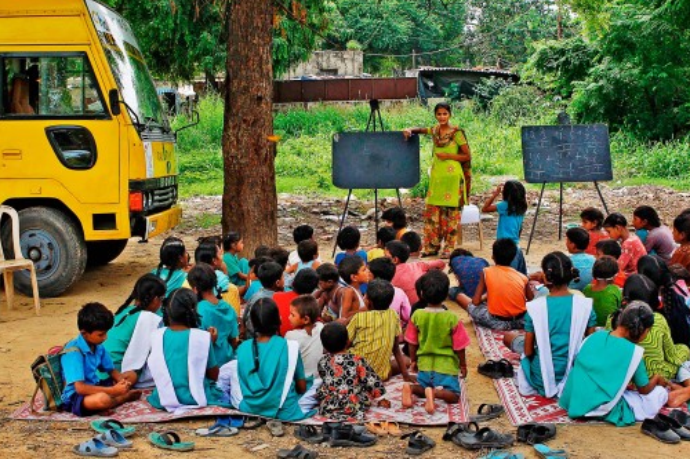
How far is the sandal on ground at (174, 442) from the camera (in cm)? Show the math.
Edges: (147, 438), (195, 443)
True span ~ 26.0 cm
Span in pixels = sqrt((195 - 147)**2 + (443 - 438)**2) = 48 px
Focal length ~ 960 px
Depth = focal length * true span / span in pixels = 960 * 26.0 / 48 = 520.0 cm
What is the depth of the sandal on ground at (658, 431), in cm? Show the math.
Edges: (642, 422), (681, 440)
True span ~ 23.5 cm
Span in pixels = sqrt((681 - 642)**2 + (440 - 422)**2) = 43 px
Depth = focal length * true span / span in pixels = 960 * 23.5 / 43 = 524.7 cm
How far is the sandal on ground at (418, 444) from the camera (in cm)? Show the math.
Edges: (405, 443), (435, 443)
True span ~ 16.2 cm
Span in pixels = 435 - 405 = 30 px
Depth = focal length * true span / span in pixels = 960 * 16.2 / 30 = 518.4 cm
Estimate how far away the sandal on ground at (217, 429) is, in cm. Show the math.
Edges: (195, 430), (239, 429)
True span ~ 24.9 cm
Span in pixels = sqrt((239 - 195)**2 + (430 - 429)**2) = 44 px
Depth = focal length * true span / span in pixels = 960 * 24.9 / 44 = 543.3 cm
